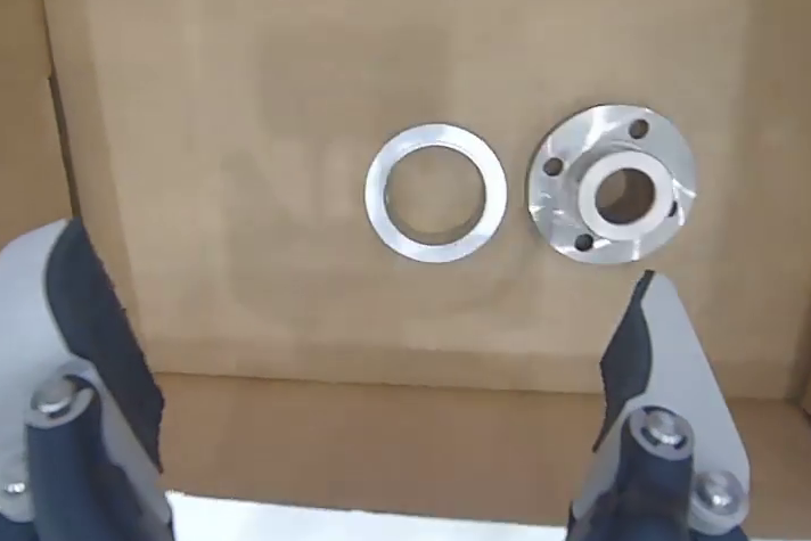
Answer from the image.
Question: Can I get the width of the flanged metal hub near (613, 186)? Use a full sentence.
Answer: The flanged metal hub near (613, 186) measures 5.7 cm across.

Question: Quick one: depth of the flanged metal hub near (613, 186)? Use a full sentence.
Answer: In this image, the depth of the flanged metal hub near (613, 186) is roughly 18.5 cm.

